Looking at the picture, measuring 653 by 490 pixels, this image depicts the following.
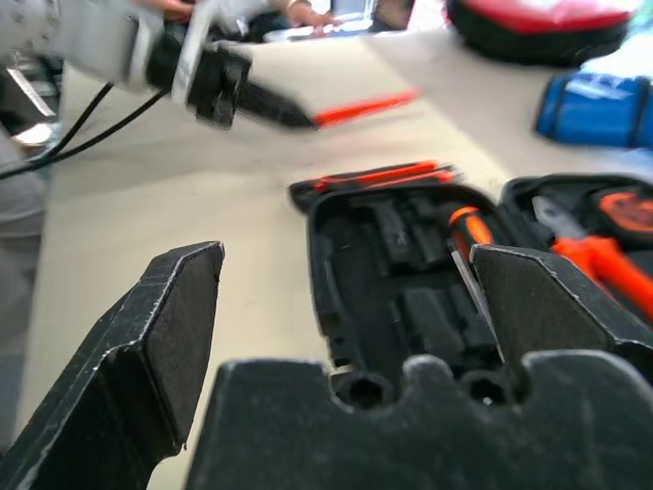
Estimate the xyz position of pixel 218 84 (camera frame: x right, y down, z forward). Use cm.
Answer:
(-7.3, -11.4, 28.6)

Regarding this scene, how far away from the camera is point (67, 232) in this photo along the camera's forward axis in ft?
0.885

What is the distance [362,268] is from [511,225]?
10.0 cm

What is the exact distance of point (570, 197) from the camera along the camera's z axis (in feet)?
0.953

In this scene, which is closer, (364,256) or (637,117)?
(364,256)

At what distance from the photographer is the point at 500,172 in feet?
1.103

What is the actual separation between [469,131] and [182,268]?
1.195 ft

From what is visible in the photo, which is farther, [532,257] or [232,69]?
[232,69]

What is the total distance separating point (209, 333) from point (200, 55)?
0.243m

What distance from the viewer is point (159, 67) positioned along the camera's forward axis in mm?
274

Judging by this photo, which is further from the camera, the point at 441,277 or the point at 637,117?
the point at 637,117

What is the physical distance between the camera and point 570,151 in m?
0.375

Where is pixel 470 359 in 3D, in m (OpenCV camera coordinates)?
(0.074, 0.057, 0.200)

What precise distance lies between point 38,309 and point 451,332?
229 mm

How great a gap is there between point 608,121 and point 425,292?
10.87 inches

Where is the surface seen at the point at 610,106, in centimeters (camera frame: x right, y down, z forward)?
(25.7, -12.3, 35.7)

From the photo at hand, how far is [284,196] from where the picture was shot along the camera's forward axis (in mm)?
301

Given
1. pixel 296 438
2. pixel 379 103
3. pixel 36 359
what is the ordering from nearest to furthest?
pixel 296 438, pixel 36 359, pixel 379 103

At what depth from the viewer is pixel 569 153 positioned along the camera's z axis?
371mm

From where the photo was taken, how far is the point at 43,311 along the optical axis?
22.7 cm

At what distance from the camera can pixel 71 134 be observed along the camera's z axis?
339 mm

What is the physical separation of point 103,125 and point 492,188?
334mm

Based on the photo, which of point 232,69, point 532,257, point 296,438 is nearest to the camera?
point 296,438
